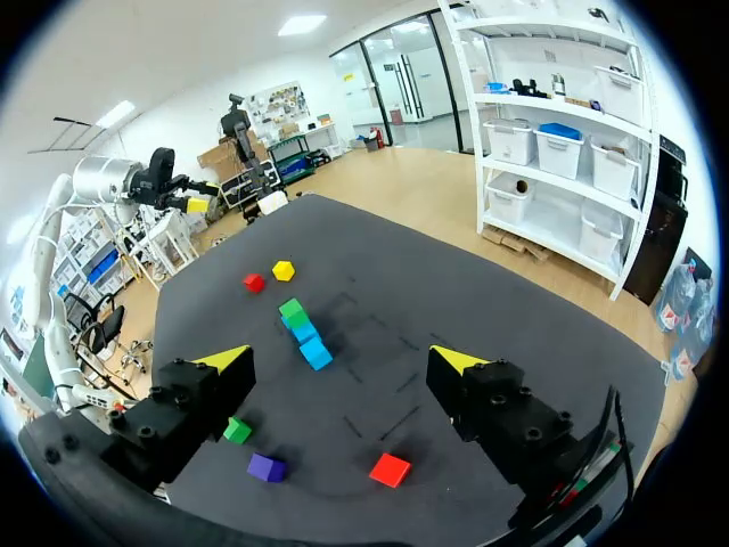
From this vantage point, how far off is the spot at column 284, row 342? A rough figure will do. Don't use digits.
thirty-seven centimetres
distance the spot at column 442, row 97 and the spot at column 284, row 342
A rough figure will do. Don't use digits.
three hundred eighty-eight centimetres
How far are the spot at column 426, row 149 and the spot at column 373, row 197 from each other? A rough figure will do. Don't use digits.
one hundred seventy-nine centimetres
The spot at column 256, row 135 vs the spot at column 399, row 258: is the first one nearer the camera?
no
